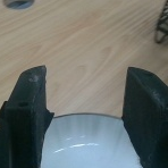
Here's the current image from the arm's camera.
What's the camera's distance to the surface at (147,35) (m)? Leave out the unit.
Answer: 0.351
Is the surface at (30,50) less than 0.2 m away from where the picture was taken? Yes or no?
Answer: No.
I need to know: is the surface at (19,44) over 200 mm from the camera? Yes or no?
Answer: Yes.
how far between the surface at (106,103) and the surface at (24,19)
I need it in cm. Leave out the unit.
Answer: 17.7
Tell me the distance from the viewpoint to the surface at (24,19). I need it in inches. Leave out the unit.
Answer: 13.8
